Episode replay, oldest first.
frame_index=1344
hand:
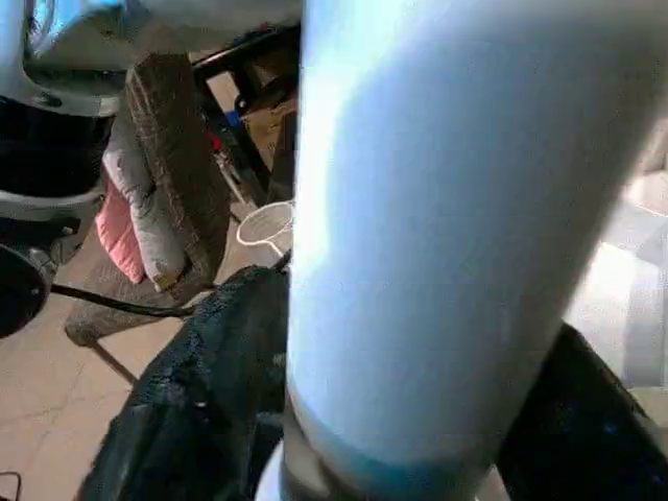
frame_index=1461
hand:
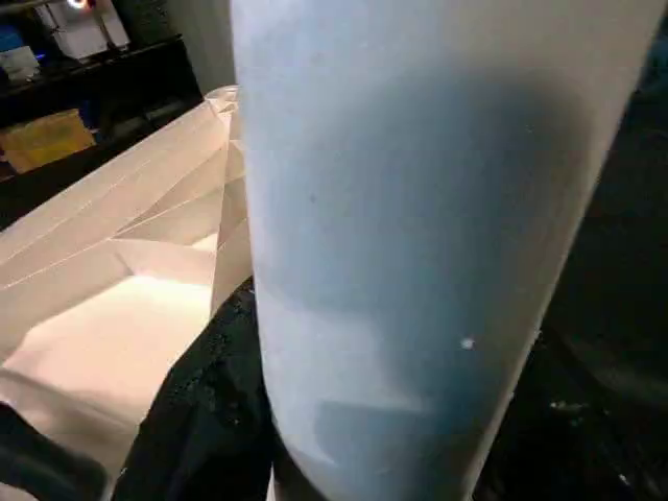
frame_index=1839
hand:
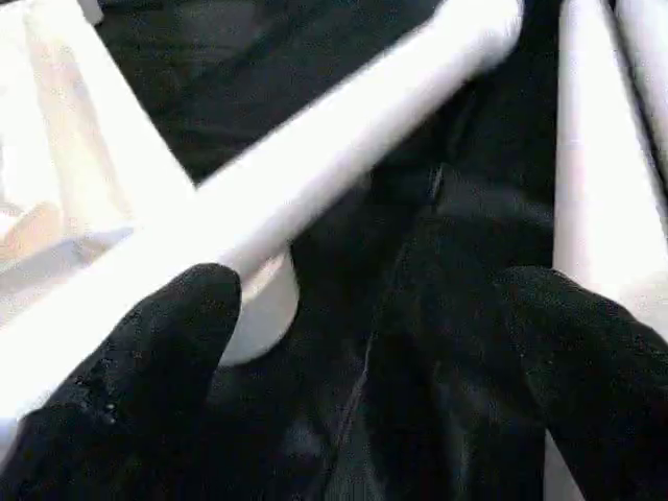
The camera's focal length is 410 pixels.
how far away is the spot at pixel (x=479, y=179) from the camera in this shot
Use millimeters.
227 mm

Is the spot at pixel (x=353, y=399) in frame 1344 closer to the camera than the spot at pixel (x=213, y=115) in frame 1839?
yes

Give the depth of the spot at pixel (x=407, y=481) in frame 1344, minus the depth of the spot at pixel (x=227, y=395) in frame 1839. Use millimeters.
-96 mm

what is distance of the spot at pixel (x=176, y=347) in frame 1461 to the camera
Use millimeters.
243 mm

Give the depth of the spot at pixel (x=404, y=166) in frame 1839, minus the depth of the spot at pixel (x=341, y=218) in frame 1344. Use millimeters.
193 mm

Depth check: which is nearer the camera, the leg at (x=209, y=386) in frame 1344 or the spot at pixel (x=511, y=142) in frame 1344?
the spot at pixel (x=511, y=142) in frame 1344

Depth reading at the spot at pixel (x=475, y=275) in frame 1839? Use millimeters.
185 mm

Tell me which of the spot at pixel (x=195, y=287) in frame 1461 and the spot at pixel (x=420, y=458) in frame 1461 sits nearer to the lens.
the spot at pixel (x=420, y=458) in frame 1461

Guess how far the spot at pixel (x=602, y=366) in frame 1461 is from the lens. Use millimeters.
208 mm

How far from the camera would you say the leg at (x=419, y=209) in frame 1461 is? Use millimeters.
45 mm

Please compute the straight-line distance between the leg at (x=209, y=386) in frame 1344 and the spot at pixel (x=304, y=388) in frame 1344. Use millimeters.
15 mm

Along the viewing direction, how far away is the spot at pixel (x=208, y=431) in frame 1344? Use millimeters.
61 mm

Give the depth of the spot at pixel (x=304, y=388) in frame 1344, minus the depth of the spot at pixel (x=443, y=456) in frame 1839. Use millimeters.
-70 mm

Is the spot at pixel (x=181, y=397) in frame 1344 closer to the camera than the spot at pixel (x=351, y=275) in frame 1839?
yes

